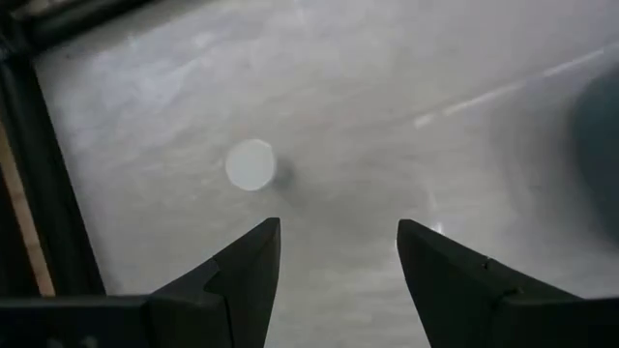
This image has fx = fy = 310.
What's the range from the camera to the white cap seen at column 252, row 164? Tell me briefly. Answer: About 16.3 centimetres.
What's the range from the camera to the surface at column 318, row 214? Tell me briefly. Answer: About 22.0 centimetres.
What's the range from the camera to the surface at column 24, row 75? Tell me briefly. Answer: About 23.6 centimetres.
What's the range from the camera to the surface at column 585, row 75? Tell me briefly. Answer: About 19.9 centimetres.
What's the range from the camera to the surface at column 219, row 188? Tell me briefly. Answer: About 22.8 centimetres.
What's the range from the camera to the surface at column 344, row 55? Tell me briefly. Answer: About 21.8 centimetres.
